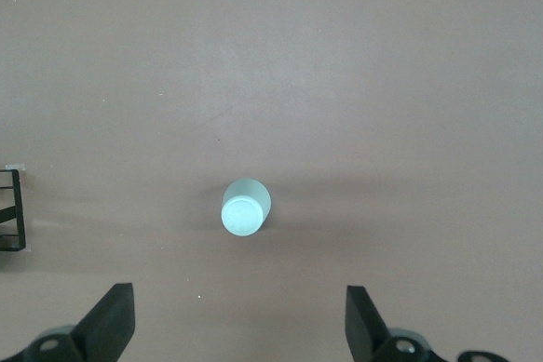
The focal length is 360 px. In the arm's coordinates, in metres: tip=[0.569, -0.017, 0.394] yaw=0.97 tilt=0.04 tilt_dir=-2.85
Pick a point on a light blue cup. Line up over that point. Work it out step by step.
Light blue cup: at (248, 201)
Spot straight below the gripper: (266, 178)
Gap right in the picture ≈ -0.023 m
Gap up in the picture ≈ -0.018 m
Picture right, in the arm's axes = (cos(yaw), sin(yaw)) = (cos(0.97), sin(0.97)) = (0.565, 0.825)
Picture up, in the arm's axes = (-sin(yaw), cos(yaw)) = (-0.825, 0.565)
Move = gap right · picture right + gap up · picture up = -0.023 · (0.565, 0.825) + (-0.018) · (-0.825, 0.565) = (0.002, -0.029) m
Target = tip + move = (0.569, -0.017) + (0.002, -0.029) = (0.571, -0.046) m
Length of the move = √(0.002² + (-0.029)²) = 0.029 m
Lined up before moving (within 0.02 m)? 0.029 ≥ 0.02, so no
